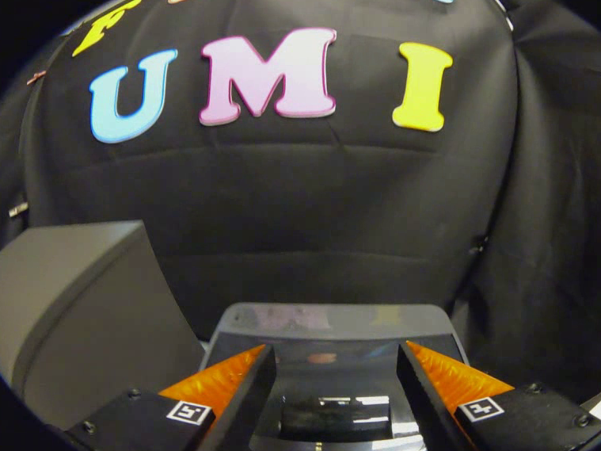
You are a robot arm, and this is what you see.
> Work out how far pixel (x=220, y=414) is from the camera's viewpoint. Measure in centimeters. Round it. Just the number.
7
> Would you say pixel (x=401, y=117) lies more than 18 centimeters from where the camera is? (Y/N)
Y
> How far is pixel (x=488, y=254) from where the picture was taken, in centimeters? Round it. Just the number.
54
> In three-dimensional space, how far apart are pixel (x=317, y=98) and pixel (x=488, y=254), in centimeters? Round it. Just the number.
58
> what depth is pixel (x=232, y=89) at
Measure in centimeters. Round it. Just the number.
41
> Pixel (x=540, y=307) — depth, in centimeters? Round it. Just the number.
38
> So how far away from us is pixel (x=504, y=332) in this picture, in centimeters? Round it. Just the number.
46
